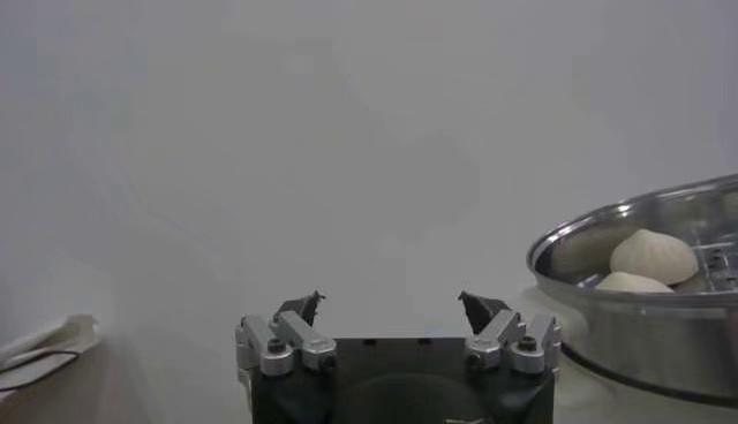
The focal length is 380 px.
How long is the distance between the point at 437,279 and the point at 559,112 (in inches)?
14.11

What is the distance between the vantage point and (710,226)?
407 millimetres

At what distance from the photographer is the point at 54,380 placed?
2.242ft

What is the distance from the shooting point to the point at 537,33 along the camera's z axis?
62.8 centimetres

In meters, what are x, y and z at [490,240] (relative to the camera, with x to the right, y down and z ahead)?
(0.214, 0.047, 0.678)

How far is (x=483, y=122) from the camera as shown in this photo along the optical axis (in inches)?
25.48

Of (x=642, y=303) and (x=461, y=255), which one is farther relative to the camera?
(x=461, y=255)

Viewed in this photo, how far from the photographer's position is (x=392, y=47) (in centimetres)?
62.8

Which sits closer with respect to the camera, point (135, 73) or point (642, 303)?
point (642, 303)

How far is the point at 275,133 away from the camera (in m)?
0.642

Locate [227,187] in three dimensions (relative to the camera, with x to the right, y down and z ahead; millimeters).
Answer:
(-246, -46, 652)

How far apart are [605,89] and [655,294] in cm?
52.6

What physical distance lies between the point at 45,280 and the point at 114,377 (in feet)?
0.695

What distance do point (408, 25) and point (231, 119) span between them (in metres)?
0.334

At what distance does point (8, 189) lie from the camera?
25.13 inches

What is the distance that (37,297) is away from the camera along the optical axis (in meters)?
0.664

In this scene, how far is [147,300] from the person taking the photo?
673 mm

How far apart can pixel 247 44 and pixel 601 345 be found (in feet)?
2.075

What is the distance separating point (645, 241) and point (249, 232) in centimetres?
56.9

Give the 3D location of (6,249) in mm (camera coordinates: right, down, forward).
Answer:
(-632, 62, 651)
